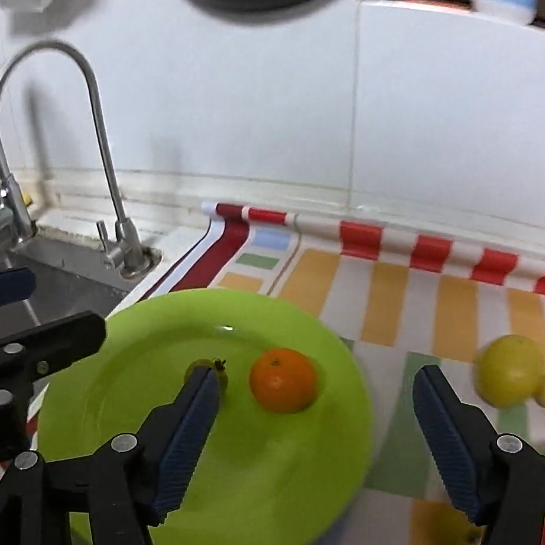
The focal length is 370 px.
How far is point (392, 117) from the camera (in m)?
0.297
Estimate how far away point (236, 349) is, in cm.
25.9
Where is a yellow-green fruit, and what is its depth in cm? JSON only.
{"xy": [509, 367], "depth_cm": 20.6}
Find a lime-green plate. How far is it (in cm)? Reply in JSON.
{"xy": [273, 480], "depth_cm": 17.9}
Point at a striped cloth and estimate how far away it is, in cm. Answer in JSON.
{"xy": [450, 317], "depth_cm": 29.8}
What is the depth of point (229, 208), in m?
0.373
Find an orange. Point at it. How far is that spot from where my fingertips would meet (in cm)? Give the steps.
Where the fingertips would meet: at (318, 372), depth ≈ 12.9 cm
Orange: at (282, 378), depth ≈ 20.6 cm
Forward = object depth - fingertip depth = 20.6 - 12.9 = 7.7 cm
Right of the fingertips ≈ -2.0 cm
Down from the fingertips ≈ 2.5 cm
Straight-line distance = √(forward² + right² + down²) = √(7.7² + (-2.0)² + 2.5²) = 8.3 cm
